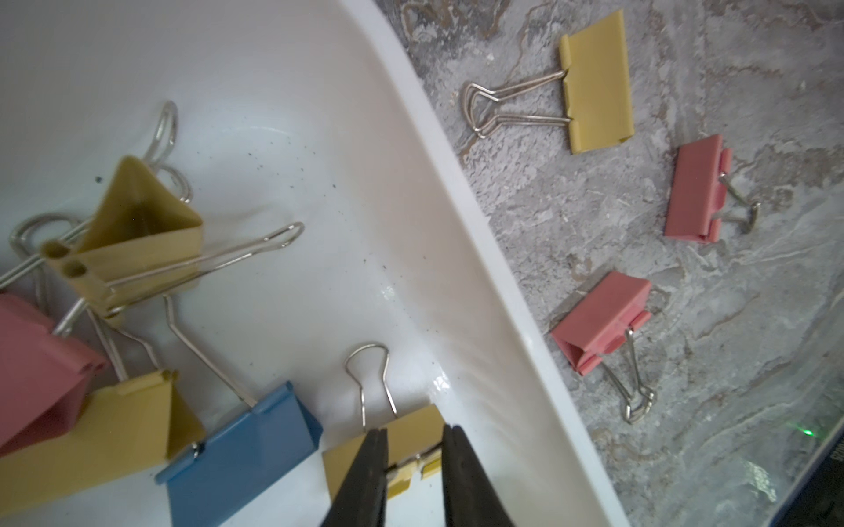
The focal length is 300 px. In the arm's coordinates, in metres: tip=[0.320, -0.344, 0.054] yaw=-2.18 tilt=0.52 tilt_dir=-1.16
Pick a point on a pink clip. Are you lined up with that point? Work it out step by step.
Pink clip: at (590, 335)
Spot straight below the gripper: (392, 391)
Error right in the image ≈ 0.096 m
Error up in the image ≈ 0.018 m
Image right, in the arm's axes = (cos(yaw), sin(yaw)) = (cos(-2.18), sin(-2.18)) = (-0.572, -0.820)
Image up, in the arm's axes = (-sin(yaw), cos(yaw)) = (0.820, -0.572)
Move = error right × image right + error up × image up = 0.096 × (-0.572, -0.820) + 0.018 × (0.820, -0.572) = (-0.040, -0.089) m
New position = tip + move = (0.320, -0.344) + (-0.040, -0.089) = (0.280, -0.433) m
Length of the move = √((-0.040)² + (-0.089)²) = 0.098 m
Lined up (within 0.02 m)? 0.098 ≥ 0.02, so no
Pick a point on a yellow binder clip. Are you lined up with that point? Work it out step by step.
Yellow binder clip: at (593, 72)
Spot straight below the gripper: (392, 391)
Error right in the image ≈ 0.090 m
Error up in the image ≈ 0.133 m
Image right, in the arm's axes = (cos(yaw), sin(yaw)) = (cos(-2.18), sin(-2.18)) = (-0.572, -0.820)
Image up, in the arm's axes = (-sin(yaw), cos(yaw)) = (0.820, -0.572)
Move = error right × image right + error up × image up = 0.090 × (-0.572, -0.820) + 0.133 × (0.820, -0.572) = (0.058, -0.150) m
New position = tip + move = (0.320, -0.344) + (0.058, -0.150) = (0.378, -0.494) m
Length of the move = √(0.058² + (-0.150)²) = 0.161 m
Lined up (within 0.02 m)? 0.161 ≥ 0.02, so no
